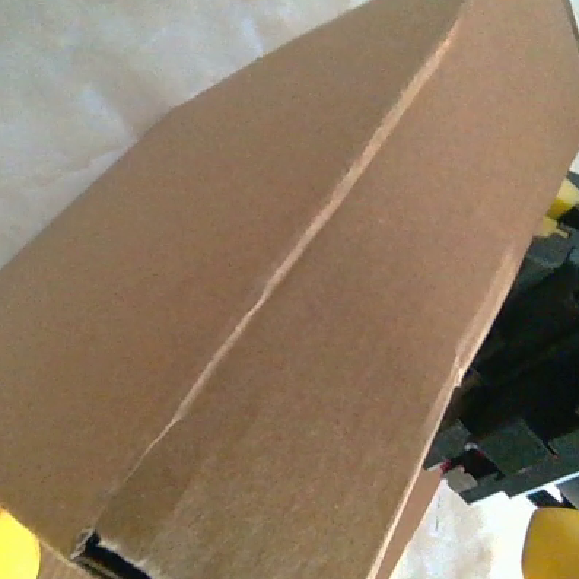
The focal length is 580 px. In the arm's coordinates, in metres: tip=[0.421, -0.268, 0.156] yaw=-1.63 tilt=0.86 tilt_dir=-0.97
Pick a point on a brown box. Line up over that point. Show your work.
Brown box: at (200, 385)
Going straight down, the gripper lands at: (281, 533)
Offset right in the image: about -0.021 m
Offset up in the image: about 0.025 m
Image right, in the arm's axes = (cos(yaw), sin(yaw)) = (cos(-1.63), sin(-1.63)) = (-0.059, -0.998)
Image up, in the arm's axes = (-sin(yaw), cos(yaw)) = (0.998, -0.059)
Move = offset right * image right + offset up * image up = -0.021 * (-0.059, -0.998) + 0.025 * (0.998, -0.059) = (0.026, 0.019) m
New position = tip + move = (0.421, -0.268) + (0.026, 0.019) = (0.447, -0.249) m
Length of the move = sqrt(0.026^2 + 0.019^2) = 0.032 m
Lined up before the move (within 0.02 m)? 0.032 >= 0.02, so no
